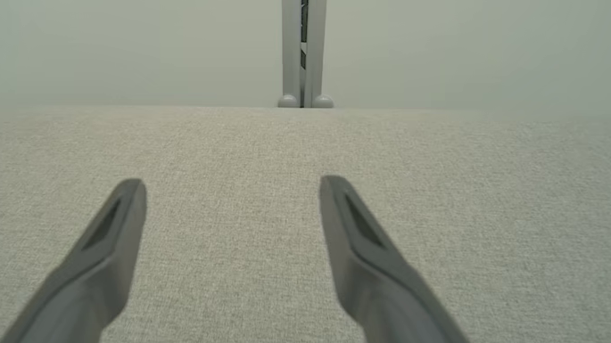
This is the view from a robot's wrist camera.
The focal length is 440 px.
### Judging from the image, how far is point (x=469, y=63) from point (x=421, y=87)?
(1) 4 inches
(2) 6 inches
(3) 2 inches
1

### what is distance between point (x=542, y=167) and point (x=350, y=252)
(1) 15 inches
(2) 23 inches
1

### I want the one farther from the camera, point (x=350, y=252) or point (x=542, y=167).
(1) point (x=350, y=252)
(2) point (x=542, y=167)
2

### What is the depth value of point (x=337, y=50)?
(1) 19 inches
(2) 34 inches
2

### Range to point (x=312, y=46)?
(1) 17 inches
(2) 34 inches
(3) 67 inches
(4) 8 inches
2

